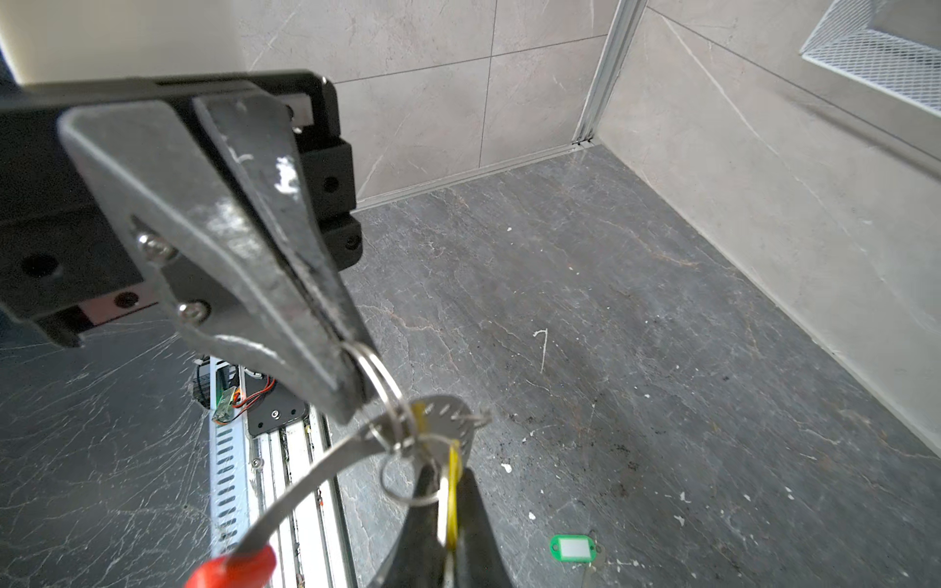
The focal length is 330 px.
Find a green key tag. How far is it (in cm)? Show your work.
Pixel: (573, 549)
Edges: (549, 546), (596, 550)
Size in pixels = √((596 - 549)² + (550 - 546)²) = 47 px
Physical size ≈ 5.1 cm
Distance from the camera = focal length × physical size / size in pixels = 330 × 5.1 / 47 = 35.8 cm
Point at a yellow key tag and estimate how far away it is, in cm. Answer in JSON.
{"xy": [452, 502], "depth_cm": 7.7}
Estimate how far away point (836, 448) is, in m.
0.418
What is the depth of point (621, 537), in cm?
36.4
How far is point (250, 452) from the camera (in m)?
0.401
